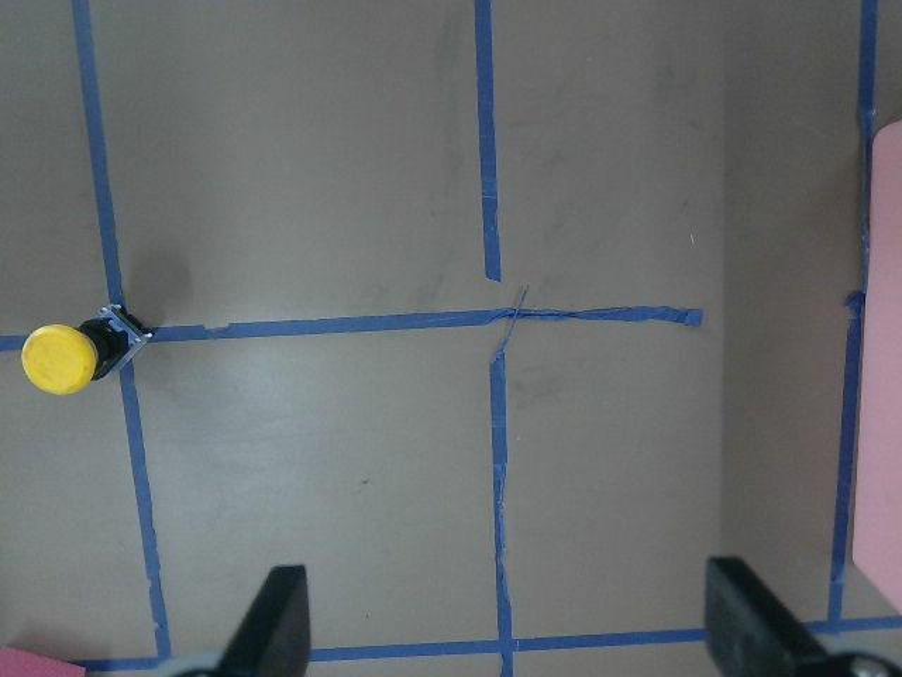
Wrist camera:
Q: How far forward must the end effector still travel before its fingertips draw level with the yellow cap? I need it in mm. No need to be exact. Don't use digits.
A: one hundred eighty-eight millimetres
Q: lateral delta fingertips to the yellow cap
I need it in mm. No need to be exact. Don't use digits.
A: left by two hundred twenty-three millimetres
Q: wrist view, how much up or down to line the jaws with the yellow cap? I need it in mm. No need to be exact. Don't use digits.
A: up by thirty-two millimetres
